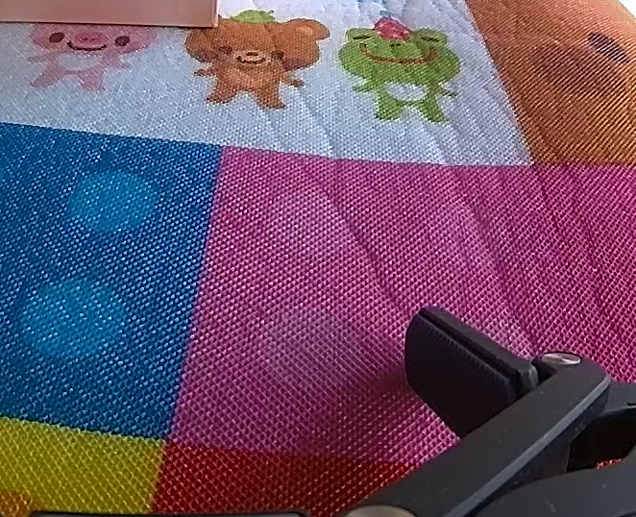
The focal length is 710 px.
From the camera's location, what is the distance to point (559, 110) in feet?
0.782

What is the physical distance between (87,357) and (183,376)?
0.021 metres

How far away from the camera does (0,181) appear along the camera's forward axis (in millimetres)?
184

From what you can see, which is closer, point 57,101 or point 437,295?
point 437,295

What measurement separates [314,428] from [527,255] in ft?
0.260

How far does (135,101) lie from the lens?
0.219 metres

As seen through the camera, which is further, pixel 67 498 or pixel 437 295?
pixel 437 295

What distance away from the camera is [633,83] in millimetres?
260

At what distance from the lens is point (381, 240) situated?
189 mm

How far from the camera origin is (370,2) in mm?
291

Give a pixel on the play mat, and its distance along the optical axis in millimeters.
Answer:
(256, 246), 182 millimeters

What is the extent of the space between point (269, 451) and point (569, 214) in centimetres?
11.3

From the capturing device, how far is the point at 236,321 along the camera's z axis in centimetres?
16.4

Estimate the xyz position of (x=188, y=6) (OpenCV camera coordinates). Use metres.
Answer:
(-0.046, -0.093, 0.250)

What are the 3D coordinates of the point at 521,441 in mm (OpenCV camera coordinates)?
(23, 21, 77)

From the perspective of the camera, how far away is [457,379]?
0.122 m

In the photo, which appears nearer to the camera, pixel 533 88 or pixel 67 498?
pixel 67 498

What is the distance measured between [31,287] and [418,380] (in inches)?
3.58
